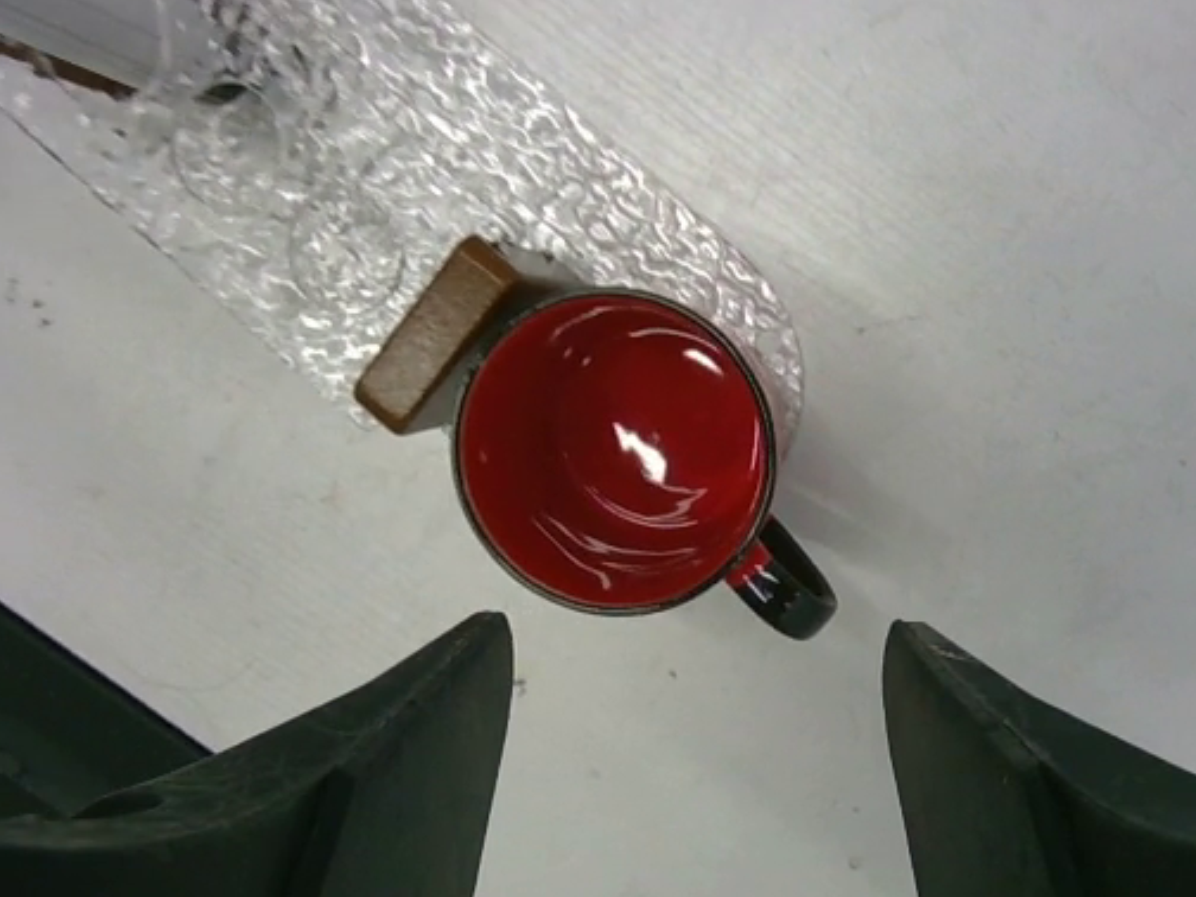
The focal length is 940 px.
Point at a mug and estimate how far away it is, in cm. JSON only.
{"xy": [608, 418], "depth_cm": 32.5}
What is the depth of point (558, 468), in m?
0.317
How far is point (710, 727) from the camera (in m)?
0.356
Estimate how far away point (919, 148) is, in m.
0.308
